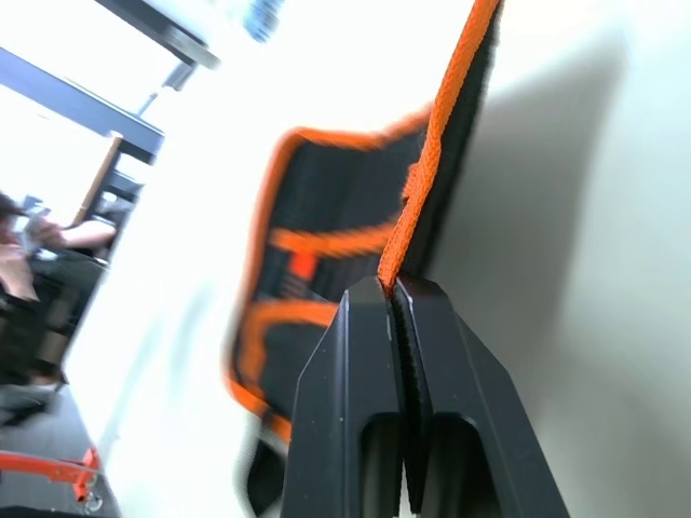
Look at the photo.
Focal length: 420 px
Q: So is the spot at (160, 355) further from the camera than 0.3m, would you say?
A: Yep
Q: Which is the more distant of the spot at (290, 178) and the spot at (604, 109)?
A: The spot at (290, 178)
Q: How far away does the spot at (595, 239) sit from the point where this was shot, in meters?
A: 0.117m
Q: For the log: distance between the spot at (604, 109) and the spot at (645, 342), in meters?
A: 0.074m
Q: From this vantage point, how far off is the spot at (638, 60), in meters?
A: 0.129m
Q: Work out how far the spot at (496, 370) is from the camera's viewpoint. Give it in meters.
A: 0.064m
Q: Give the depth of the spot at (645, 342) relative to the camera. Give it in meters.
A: 0.099m
